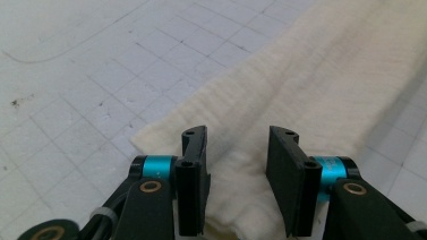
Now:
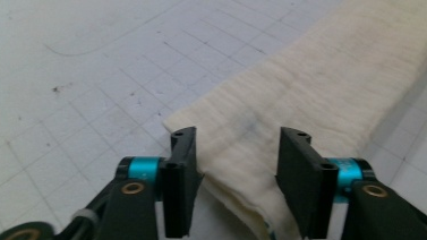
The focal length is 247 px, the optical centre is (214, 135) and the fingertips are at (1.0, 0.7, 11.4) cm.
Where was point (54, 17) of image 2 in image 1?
[15, 20]
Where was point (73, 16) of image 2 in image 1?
[36, 18]
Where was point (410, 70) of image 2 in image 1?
[402, 70]
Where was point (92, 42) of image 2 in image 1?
[57, 46]
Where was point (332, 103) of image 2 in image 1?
[322, 105]
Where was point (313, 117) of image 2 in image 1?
[303, 119]
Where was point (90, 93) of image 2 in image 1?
[53, 105]
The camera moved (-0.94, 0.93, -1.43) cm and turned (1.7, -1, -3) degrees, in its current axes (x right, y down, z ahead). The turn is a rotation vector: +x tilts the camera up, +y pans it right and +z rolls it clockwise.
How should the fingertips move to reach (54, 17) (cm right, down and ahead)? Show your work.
Same point in image 1: (15, 20)
Lens distortion: small
Corrected for the turn = (15, 20) rotated by (-1.7, 1, 3) degrees = (31, 20)
Parallax in x = 31 - 54 = -23 px
Pixels from centre = 31 - 214 = -183 px
Depth = (focal length * move right - pixels from centre * move ahead) / parallax = (247 * (-0.94) - (-183) * (-1.43)) / (-23) = (-232.18 - 261.69) / (-23) = -493.87 / (-23) = 21.5 cm
Right of the camera ≈ -14.1 cm
Down from the camera ≈ -10.4 cm
From the fingertips = (right, down, depth) - fingertips = (-14.1, -10.4, 21.5) - (1.0, 0.7, 11.4) = (-15.1, -11.1, 10.1) cm
Between the fingers? no
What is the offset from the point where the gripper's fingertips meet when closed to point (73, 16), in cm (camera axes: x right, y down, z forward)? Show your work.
Same point in image 1: (36, 18)
Lens distortion: small
Corrected for the turn = (36, 18) rotated by (-1.7, 1, 3) degrees = (51, 19)
Parallax in x = 51 - 73 = -22 px
Pixels from centre = 51 - 214 = -163 px
Depth = (focal length * move right - pixels from centre * move ahead) / parallax = (247 * (-0.94) - (-163) * (-1.43)) / (-22) = (-232.18 - 233.09) / (-22) = -465.27 / (-22) = 21.1 cm
Right of the camera ≈ -12.2 cm
Down from the camera ≈ -10.3 cm
From the fingertips = (right, down, depth) - fingertips = (-12.2, -10.3, 21.1) - (1.0, 0.7, 11.4) = (-13.2, -11.0, 9.7) cm
Between the fingers? no
